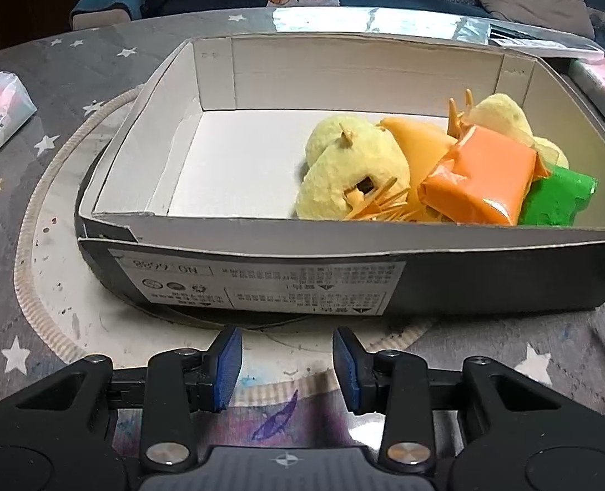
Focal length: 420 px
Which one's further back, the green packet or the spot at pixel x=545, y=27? the spot at pixel x=545, y=27
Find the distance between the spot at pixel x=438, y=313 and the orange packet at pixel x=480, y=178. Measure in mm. about 71 mm
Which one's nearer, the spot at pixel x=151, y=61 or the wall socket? not found
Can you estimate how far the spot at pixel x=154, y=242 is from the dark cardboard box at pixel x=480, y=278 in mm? about 136 mm
